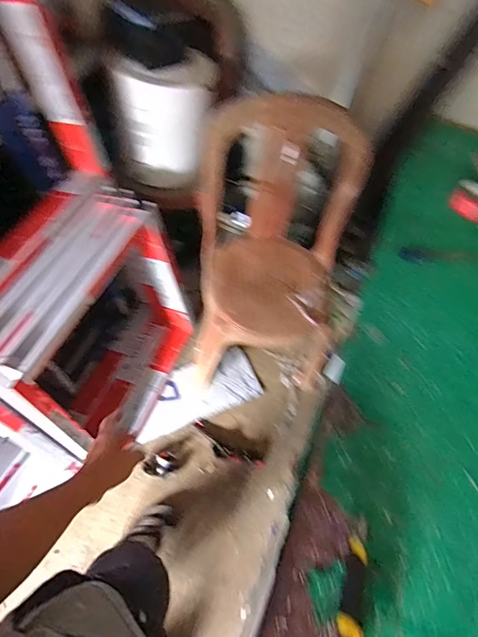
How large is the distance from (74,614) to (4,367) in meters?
0.558

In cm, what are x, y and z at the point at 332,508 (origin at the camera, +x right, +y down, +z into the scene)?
(15.9, 32.4, 71.0)

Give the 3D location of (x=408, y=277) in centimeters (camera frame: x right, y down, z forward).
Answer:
(41.0, -9.9, 100.2)

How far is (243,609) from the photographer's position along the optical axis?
114.6cm

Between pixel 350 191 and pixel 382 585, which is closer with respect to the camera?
pixel 382 585

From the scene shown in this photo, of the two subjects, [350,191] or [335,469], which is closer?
[335,469]

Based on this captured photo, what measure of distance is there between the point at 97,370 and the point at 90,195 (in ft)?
1.990

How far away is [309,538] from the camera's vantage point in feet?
2.249

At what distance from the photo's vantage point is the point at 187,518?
1.262 m

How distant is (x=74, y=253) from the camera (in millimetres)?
1009

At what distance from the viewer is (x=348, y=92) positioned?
137.7cm

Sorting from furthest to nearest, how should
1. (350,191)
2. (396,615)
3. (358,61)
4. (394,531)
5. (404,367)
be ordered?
(358,61) → (350,191) → (404,367) → (394,531) → (396,615)

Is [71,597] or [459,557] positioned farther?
[459,557]

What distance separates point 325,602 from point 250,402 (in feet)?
2.744

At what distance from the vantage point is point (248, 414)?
143.2 centimetres

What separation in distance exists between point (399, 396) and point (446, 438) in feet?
0.370

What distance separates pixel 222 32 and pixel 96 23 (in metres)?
0.380

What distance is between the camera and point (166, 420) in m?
1.390

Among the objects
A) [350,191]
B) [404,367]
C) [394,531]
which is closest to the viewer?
[394,531]

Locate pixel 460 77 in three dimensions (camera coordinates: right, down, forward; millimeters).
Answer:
(605, -657, 1133)

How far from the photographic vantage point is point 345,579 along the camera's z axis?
655mm

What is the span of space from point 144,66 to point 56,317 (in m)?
0.715

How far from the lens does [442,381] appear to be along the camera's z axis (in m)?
0.880
